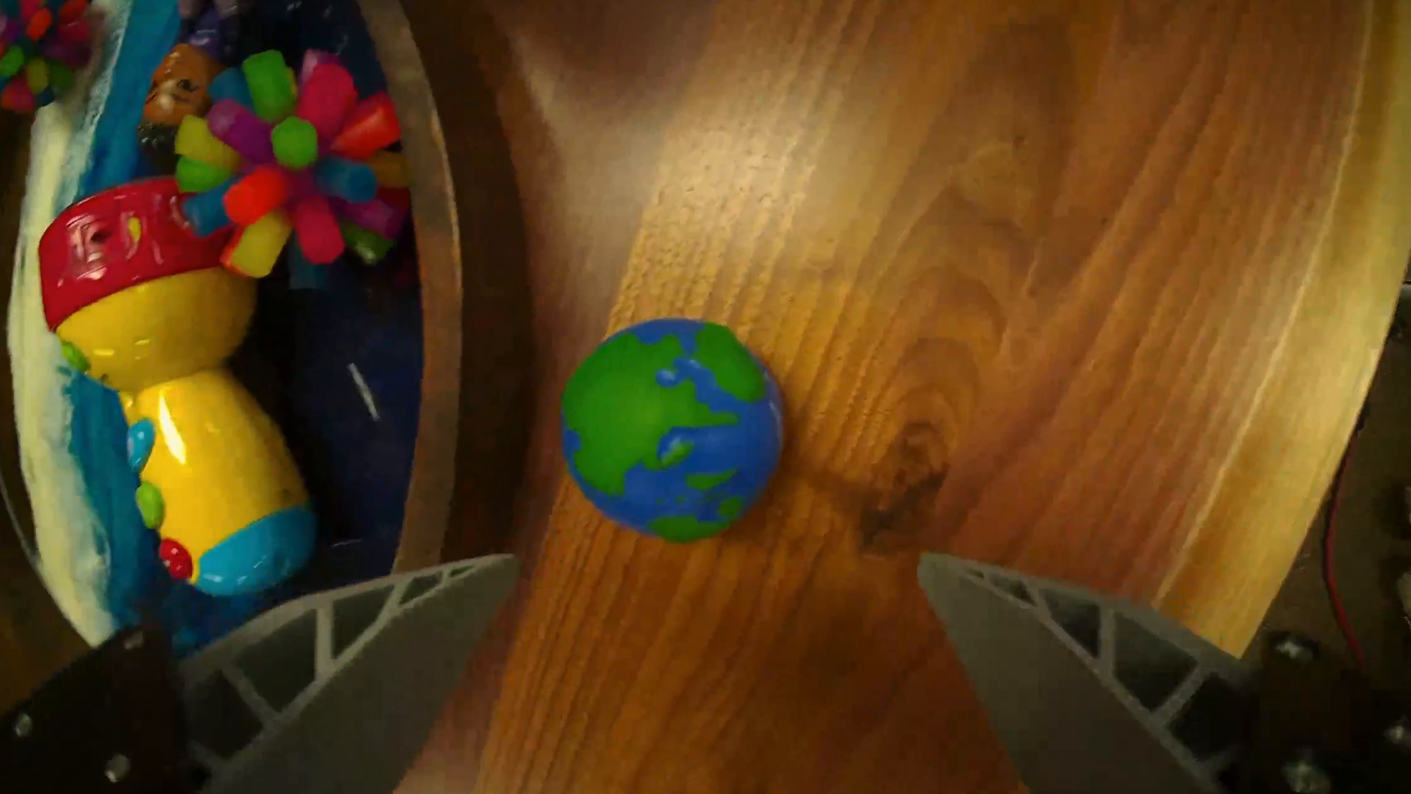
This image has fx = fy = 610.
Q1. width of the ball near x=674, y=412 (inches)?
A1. 2.3 inches.

